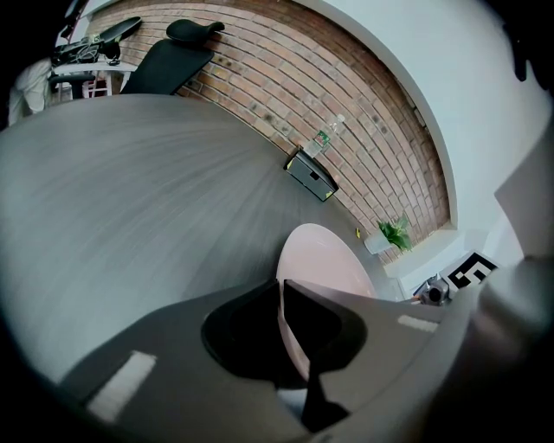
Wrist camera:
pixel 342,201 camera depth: 73 cm
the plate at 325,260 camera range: 22 cm
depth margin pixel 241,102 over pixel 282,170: 8 cm
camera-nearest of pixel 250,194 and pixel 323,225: Pixel 250,194
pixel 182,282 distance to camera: 8 cm
